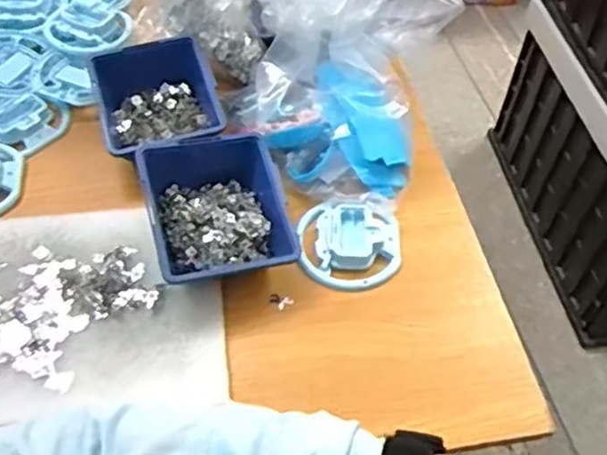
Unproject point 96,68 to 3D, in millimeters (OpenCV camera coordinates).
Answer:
(-215, -165, 655)

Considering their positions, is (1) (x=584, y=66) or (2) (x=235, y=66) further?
(1) (x=584, y=66)

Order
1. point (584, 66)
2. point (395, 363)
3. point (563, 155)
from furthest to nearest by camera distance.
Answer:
point (563, 155)
point (584, 66)
point (395, 363)

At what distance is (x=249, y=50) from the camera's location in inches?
27.75

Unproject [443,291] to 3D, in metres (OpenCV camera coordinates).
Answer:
(0.125, 0.057, 0.573)

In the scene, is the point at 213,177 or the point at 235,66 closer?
the point at 213,177

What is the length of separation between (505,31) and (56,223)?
1.660 metres

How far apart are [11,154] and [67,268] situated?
0.551 feet

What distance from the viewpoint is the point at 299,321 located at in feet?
1.816

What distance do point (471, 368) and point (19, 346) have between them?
374 millimetres

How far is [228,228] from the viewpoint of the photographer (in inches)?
22.12

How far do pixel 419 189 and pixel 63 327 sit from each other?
35.9cm

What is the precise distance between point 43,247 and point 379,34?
378 mm

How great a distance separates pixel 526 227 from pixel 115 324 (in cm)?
113.6

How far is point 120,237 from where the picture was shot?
23.14 inches

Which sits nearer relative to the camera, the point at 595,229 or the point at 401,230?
the point at 401,230

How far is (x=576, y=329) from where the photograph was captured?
1313 mm

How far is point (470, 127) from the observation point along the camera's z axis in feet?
5.421

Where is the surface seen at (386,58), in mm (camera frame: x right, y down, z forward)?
(85, -173, 655)

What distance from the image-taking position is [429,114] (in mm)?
1662

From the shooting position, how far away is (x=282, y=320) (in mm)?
551

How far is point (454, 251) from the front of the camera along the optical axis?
59.9 cm

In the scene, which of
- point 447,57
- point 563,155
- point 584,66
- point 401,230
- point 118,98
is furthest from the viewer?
point 447,57
